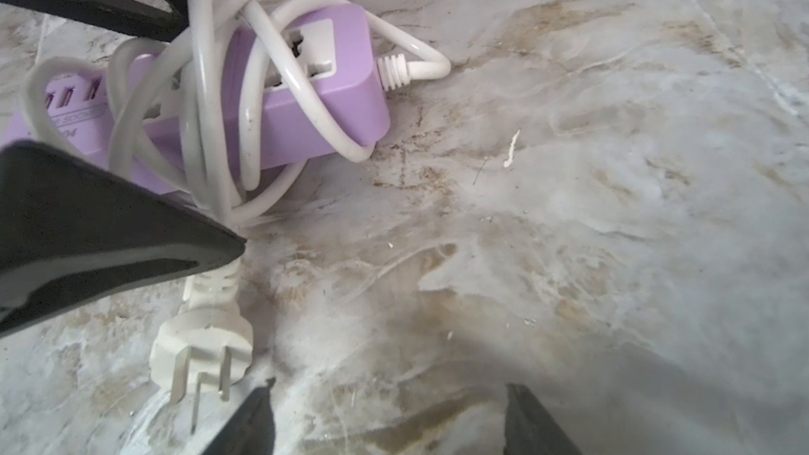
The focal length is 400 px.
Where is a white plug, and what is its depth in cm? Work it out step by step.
Position in the image: (202, 347)
Opposite edges: (170, 320), (250, 364)
Size in pixels = sqrt((250 - 170)**2 + (364 - 320)**2) = 91 px
Real size ~ 3.1 cm
Depth = focal length * real size / size in pixels = 400 * 3.1 / 91 = 13.6 cm
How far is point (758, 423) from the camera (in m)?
0.12
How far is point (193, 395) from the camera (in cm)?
15.6
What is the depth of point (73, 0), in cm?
14.6
